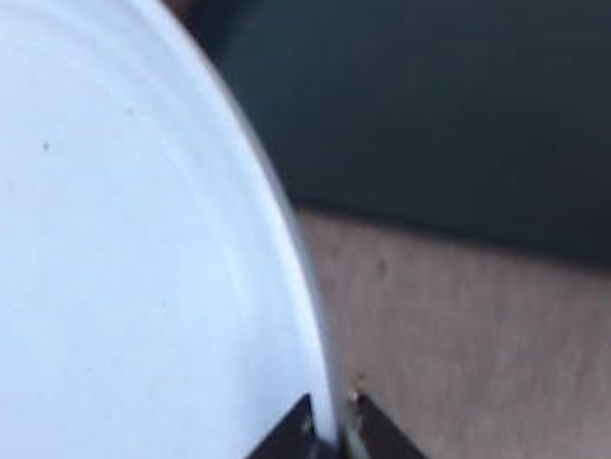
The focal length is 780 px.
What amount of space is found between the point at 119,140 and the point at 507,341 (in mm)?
229

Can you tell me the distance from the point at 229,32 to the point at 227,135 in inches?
13.35

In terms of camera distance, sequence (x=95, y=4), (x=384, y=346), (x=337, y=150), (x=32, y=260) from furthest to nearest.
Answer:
(x=337, y=150) > (x=384, y=346) > (x=32, y=260) > (x=95, y=4)

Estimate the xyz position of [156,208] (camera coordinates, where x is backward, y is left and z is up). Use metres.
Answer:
(-0.157, 0.030, 0.004)

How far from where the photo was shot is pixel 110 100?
0.156 metres

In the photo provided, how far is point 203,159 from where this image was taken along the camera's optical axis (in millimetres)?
148

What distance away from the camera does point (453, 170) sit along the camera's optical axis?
0.372m

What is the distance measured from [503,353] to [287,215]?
243 mm

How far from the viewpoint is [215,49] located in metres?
0.439

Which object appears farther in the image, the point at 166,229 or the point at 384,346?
the point at 384,346

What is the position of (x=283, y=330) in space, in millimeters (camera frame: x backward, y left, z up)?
(-145, 4, -19)

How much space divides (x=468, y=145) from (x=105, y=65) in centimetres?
25.0

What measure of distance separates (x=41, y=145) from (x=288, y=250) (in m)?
0.076

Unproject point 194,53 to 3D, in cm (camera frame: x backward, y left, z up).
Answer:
(-12.1, 1.7, 2.7)

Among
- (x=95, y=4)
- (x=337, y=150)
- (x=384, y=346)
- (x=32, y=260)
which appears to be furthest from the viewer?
(x=337, y=150)

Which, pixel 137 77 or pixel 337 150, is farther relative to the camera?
pixel 337 150

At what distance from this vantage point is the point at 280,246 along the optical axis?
11.6 cm

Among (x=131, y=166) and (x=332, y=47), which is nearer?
(x=131, y=166)

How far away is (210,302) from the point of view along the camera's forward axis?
0.156 m

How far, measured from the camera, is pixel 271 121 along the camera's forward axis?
41.1cm

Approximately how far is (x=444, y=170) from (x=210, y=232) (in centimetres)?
23.8

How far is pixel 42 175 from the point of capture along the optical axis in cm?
16.8

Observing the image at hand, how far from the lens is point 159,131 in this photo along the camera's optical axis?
0.152m
